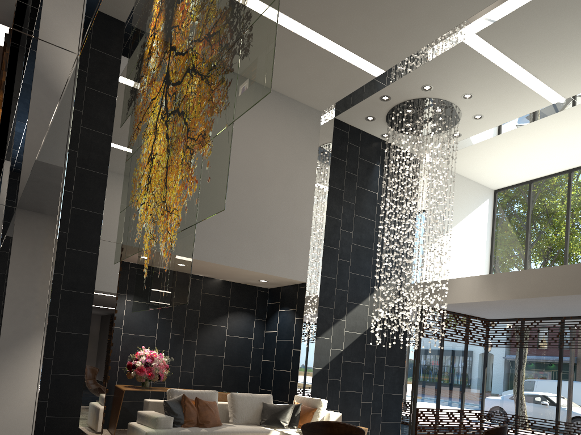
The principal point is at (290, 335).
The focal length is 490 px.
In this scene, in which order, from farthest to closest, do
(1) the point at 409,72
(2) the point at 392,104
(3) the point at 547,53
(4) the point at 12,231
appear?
(2) the point at 392,104 → (1) the point at 409,72 → (3) the point at 547,53 → (4) the point at 12,231

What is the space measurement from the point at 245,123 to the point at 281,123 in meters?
0.71

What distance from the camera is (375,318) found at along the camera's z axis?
882cm

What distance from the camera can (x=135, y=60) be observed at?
216 inches

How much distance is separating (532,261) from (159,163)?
915 cm

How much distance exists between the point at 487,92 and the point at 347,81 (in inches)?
87.9

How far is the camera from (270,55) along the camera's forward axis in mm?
2751

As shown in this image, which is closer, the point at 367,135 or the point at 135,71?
the point at 135,71

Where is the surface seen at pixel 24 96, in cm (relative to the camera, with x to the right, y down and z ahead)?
(-130, -117, 239)

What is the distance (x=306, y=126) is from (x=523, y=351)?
6632mm

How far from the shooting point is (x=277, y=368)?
30.0 ft

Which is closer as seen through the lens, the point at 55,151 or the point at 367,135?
the point at 55,151

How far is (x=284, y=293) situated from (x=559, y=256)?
5.93m

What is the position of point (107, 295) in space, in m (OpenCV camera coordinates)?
(-2.54, -0.54, 6.78)

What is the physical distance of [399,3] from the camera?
612 centimetres

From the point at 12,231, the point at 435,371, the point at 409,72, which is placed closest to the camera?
the point at 12,231

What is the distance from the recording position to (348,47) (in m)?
7.04

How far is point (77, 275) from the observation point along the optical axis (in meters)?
6.57

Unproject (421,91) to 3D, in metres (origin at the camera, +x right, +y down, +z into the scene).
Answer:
(2.13, -3.97, 7.96)

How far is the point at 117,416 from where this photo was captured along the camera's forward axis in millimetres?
7351

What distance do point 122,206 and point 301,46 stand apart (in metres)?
3.90

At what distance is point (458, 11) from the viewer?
6.17 metres
